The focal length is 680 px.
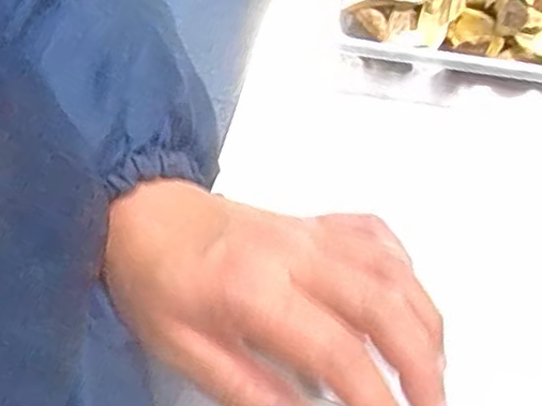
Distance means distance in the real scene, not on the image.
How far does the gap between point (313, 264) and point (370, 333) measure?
0.112 feet

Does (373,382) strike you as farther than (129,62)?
No

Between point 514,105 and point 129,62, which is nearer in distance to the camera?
point 129,62

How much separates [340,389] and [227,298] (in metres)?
0.05

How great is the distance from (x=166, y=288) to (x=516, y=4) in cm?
25.4

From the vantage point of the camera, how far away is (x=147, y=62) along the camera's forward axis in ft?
1.03

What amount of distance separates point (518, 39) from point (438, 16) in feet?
0.15

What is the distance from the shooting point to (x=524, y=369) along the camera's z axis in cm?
40.6

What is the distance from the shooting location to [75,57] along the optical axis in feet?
0.99

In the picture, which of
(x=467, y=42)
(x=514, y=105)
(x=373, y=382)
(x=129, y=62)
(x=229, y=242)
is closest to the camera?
(x=373, y=382)

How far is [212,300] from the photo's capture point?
0.851 ft

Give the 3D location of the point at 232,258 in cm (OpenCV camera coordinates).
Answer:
(-1.5, 2.2, 26.6)

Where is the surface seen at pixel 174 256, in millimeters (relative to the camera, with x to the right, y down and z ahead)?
(-39, 22, 273)

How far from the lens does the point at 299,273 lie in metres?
0.26

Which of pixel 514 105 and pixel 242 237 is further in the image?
pixel 514 105

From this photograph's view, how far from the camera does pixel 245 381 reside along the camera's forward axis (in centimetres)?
26.1

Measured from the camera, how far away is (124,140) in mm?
300

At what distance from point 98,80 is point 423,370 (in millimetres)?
183

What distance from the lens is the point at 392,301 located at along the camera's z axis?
252mm

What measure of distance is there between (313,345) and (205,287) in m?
0.05

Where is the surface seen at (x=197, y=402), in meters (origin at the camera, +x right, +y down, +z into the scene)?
(-0.037, 0.100, 0.341)

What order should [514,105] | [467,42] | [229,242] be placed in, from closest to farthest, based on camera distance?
[229,242] < [467,42] < [514,105]

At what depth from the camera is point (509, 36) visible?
38.8cm
